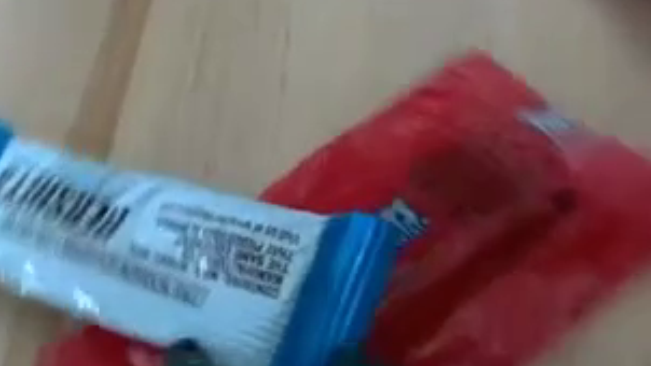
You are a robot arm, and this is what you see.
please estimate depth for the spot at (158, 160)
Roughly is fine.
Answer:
Approximately 0.15 meters.
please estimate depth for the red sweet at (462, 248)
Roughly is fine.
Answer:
Approximately 0.13 meters.
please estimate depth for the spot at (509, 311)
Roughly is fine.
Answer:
Approximately 0.12 meters.
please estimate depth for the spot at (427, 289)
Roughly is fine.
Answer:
Approximately 0.12 meters.
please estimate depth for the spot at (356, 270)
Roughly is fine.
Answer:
Approximately 0.10 meters.
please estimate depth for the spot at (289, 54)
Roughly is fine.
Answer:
Approximately 0.16 meters.
